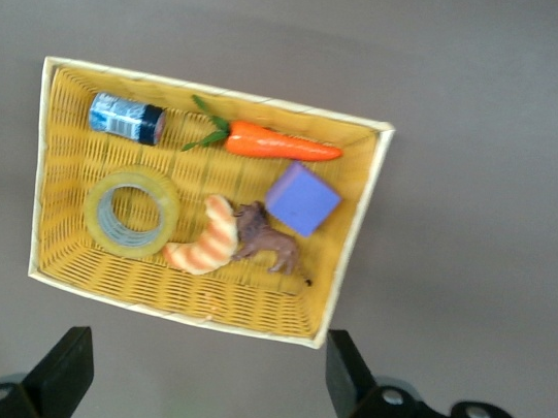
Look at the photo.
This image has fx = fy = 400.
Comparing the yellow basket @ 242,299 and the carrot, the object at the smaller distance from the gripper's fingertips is the carrot.
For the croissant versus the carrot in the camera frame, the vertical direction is down.
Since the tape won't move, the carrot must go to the left in the image to meet it.
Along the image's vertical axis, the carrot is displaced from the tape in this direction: up.
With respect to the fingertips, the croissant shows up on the left side of the frame.
